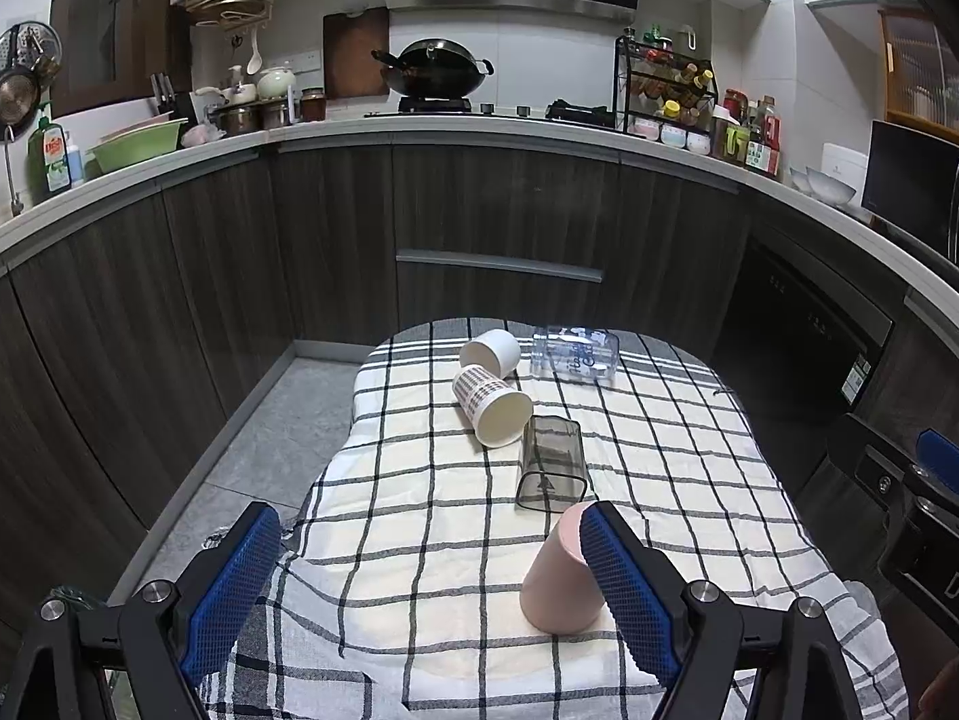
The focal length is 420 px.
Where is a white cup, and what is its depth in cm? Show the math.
Pixel: (496, 412)
Edge pixels: (473, 428), (503, 382)
Apparent size = √((503 − 473)² + (428 − 382)²) = 55 px
True size ≈ 6.3 cm
Depth = focal length × true size ÷ apparent size = 420 × 6.3 ÷ 55 = 48.1 cm
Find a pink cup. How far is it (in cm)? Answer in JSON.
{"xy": [561, 598], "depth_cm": 27.2}
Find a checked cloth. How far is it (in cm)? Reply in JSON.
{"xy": [387, 675], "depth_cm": 27.1}
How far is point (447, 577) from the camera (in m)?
0.351
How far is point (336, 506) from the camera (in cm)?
41.4
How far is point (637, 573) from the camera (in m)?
0.078
